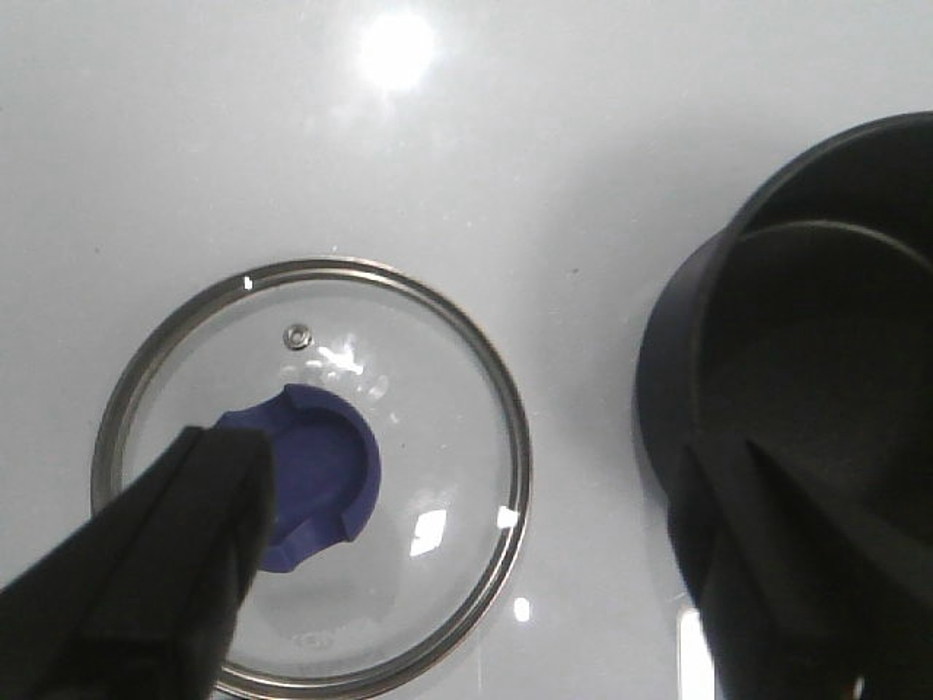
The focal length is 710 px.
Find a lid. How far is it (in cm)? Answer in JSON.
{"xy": [365, 613], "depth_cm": 28.6}
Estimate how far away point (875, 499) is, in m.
0.29
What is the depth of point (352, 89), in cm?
32.0
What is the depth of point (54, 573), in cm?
7.5
